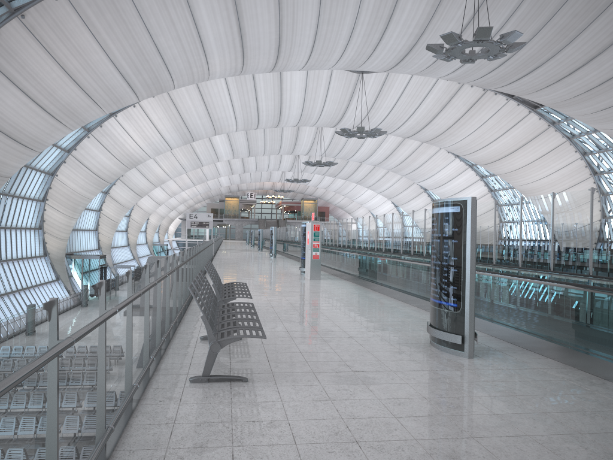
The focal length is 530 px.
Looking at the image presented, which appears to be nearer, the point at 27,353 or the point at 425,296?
the point at 27,353

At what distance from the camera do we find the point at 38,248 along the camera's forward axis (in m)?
42.4

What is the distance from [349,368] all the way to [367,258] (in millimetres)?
9345

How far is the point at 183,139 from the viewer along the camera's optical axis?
46645mm

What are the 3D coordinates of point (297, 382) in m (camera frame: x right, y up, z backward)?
(-0.09, -1.44, -5.00)

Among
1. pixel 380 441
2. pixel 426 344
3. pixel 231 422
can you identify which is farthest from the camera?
pixel 426 344

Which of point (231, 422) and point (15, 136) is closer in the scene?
point (231, 422)

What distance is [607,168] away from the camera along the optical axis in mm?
45772

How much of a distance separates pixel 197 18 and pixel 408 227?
615 inches

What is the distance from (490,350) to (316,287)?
800 centimetres

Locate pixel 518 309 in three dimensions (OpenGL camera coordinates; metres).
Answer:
(2.86, -1.08, -7.16)

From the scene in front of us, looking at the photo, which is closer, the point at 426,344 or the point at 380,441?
the point at 380,441

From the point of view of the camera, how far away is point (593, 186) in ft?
158

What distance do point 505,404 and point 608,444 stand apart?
0.92 m

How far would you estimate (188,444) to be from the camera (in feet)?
11.4

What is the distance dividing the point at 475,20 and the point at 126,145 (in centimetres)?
2854

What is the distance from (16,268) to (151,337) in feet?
122

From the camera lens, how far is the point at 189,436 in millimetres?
3604

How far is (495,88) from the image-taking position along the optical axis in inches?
1400

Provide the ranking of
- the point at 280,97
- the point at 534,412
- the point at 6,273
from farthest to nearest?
1. the point at 280,97
2. the point at 6,273
3. the point at 534,412

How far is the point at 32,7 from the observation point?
21.8m

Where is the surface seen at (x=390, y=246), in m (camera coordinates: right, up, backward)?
(2.82, -0.55, -17.77)

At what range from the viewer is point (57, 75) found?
24.8 meters
